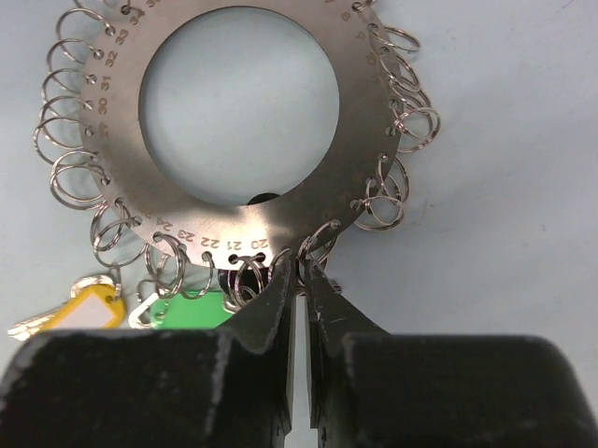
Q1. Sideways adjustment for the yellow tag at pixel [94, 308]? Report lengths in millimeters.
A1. left 91 mm

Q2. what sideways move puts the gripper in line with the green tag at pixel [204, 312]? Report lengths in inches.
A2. left 1.7 in

